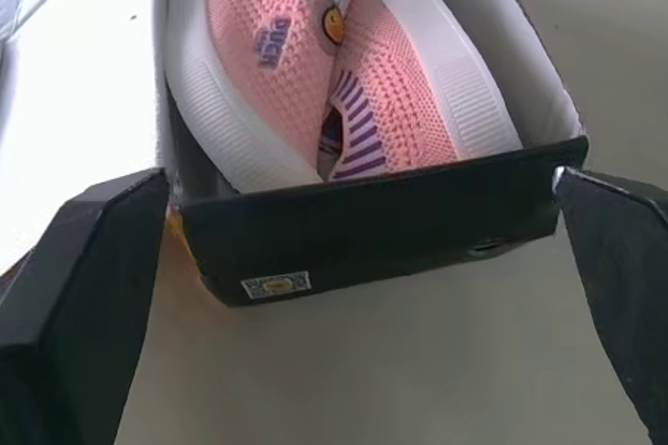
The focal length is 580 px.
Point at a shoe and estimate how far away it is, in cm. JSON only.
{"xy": [253, 25], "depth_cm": 20.2}
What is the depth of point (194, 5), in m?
0.203
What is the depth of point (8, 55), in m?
0.272
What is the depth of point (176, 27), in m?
0.199
